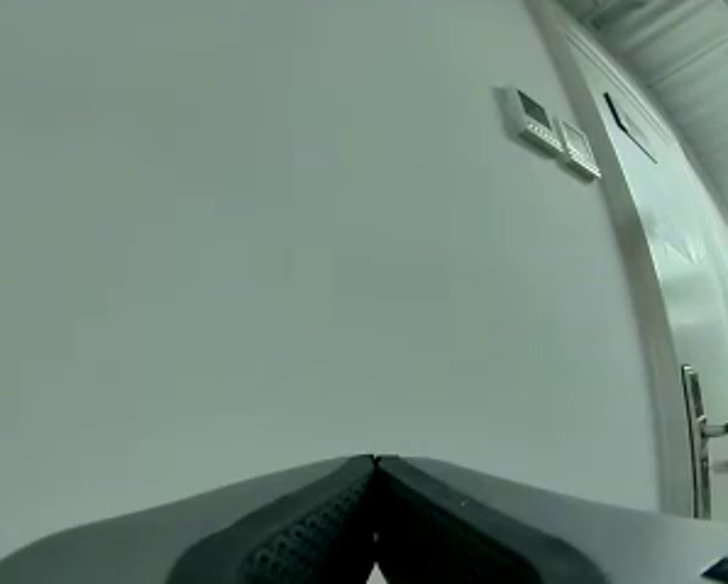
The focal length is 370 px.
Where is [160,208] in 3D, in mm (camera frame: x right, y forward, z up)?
(-113, 186, 45)

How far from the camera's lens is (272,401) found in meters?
0.191

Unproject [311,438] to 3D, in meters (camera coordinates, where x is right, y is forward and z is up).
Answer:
(-0.029, 0.195, -0.081)

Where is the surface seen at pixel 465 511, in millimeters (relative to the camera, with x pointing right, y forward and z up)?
(23, 75, -50)

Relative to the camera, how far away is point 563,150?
466mm

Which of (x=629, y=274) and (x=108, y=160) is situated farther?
(x=629, y=274)

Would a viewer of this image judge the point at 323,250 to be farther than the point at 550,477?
No

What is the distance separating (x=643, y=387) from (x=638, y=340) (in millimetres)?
68

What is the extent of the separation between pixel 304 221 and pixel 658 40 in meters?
2.264

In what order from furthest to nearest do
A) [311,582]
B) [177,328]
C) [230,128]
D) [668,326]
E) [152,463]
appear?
[668,326]
[230,128]
[177,328]
[152,463]
[311,582]

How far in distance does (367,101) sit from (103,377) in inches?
10.99

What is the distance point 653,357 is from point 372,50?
570 millimetres

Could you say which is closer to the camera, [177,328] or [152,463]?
[152,463]

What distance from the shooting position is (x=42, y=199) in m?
0.155

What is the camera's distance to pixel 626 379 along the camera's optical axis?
406mm

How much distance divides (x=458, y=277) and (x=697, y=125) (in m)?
2.896

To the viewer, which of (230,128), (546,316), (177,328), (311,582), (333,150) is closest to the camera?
(311,582)

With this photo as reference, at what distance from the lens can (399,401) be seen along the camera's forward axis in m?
0.229

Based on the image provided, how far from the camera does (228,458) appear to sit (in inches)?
6.72

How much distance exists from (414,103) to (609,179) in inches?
17.16

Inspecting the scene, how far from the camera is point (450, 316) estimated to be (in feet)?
0.895

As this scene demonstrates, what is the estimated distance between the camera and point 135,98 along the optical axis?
19.3cm

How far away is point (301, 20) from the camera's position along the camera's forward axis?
0.937 feet
